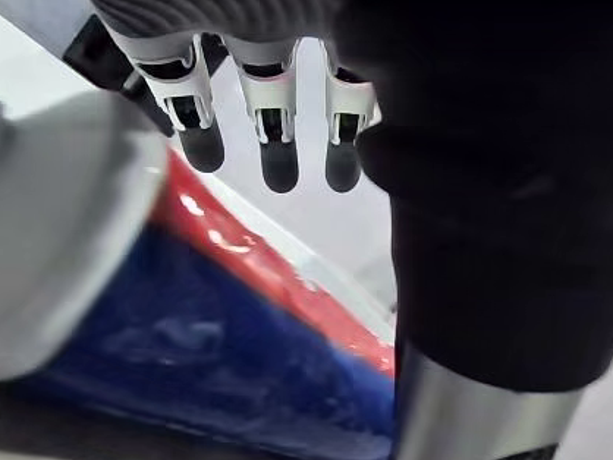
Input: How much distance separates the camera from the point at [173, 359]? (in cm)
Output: The depth is 8.5 cm.
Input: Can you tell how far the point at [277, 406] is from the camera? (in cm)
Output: Close to 10.9 cm.
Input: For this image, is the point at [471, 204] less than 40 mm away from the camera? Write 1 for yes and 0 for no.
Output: 0
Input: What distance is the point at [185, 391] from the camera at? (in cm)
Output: It's about 9.5 cm away.
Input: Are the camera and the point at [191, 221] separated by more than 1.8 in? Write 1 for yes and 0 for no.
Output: 1
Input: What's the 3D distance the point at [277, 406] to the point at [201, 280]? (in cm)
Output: approx 4.3 cm
